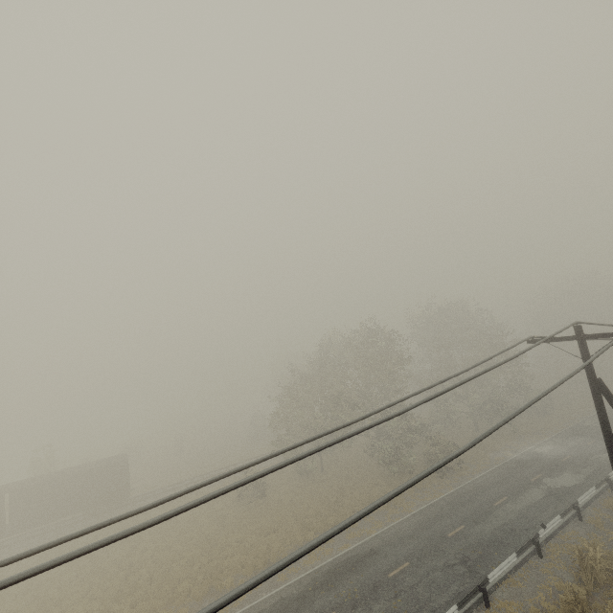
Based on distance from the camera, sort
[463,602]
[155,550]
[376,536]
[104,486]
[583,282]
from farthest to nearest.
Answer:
[583,282] > [104,486] > [155,550] > [376,536] > [463,602]

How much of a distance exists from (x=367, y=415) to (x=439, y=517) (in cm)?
2079

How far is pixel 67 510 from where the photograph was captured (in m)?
28.8

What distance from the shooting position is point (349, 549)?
64.6 feet

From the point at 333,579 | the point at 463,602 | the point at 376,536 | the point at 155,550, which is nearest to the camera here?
the point at 463,602

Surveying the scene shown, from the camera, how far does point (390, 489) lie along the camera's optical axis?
26.4 m

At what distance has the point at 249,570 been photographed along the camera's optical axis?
18.9 meters

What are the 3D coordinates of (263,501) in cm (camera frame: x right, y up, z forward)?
(-404, -1848, 2906)

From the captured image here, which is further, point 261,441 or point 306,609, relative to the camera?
point 261,441

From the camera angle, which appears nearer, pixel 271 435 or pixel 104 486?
pixel 104 486

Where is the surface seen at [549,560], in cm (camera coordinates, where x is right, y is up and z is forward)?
(1293, -1355, 1633)

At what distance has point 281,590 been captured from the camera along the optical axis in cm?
1709

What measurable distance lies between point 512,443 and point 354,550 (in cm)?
2322

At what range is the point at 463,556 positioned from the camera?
17328mm

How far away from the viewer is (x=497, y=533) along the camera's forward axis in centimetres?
1870

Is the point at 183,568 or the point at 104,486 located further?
the point at 104,486

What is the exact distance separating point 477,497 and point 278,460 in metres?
23.7

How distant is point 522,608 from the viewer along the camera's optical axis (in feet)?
45.5
